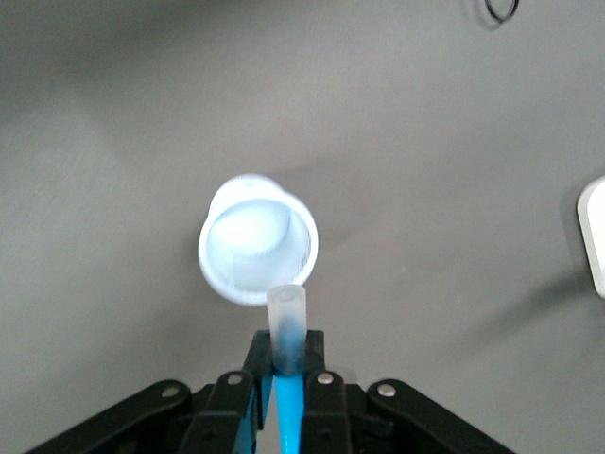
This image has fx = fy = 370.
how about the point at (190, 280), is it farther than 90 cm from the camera no
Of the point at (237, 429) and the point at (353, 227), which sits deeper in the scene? the point at (353, 227)
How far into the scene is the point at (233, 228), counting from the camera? approximately 36.5 cm
